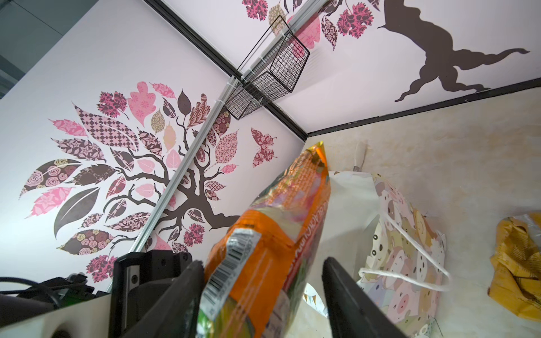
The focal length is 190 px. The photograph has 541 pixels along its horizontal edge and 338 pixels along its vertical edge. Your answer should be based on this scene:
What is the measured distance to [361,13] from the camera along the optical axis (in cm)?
46.6

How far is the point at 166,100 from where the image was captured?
2.380 feet

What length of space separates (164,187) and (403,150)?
79.5 centimetres

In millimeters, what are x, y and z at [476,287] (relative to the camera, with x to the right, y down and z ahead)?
(355, 198, 315)

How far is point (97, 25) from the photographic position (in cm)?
63.0

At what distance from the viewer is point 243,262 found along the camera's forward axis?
7.9 cm

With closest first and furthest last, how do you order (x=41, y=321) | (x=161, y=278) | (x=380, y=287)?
(x=41, y=321)
(x=161, y=278)
(x=380, y=287)

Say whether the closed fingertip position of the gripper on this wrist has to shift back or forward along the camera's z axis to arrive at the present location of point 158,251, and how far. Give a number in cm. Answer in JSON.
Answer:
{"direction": "forward", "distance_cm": 8.8}

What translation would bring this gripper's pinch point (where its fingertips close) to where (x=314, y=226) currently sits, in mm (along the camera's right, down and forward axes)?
(28, -19, 3)

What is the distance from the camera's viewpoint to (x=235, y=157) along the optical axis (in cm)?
85.3

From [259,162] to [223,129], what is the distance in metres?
0.219

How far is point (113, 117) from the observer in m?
0.645

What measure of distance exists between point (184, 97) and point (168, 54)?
16.1 cm

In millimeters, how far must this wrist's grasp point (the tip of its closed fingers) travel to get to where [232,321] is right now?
27

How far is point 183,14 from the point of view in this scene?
2.334ft

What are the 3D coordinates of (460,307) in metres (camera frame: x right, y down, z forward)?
(0.331, 0.231, 0.317)

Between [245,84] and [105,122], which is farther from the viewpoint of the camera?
[245,84]

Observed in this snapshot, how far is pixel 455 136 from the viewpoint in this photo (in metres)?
0.451

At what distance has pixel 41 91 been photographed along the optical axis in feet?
1.844

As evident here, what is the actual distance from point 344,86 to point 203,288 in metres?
0.724

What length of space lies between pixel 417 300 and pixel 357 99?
58.0cm

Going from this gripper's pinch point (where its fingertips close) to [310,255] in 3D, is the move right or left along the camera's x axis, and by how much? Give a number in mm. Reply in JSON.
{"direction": "right", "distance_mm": 25}

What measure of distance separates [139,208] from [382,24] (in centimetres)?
89.7

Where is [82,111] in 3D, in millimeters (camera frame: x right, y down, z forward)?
(-578, -147, 607)

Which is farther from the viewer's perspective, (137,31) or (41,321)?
(137,31)

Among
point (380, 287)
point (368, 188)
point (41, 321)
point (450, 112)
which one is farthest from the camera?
point (450, 112)

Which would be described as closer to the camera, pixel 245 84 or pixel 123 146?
pixel 123 146
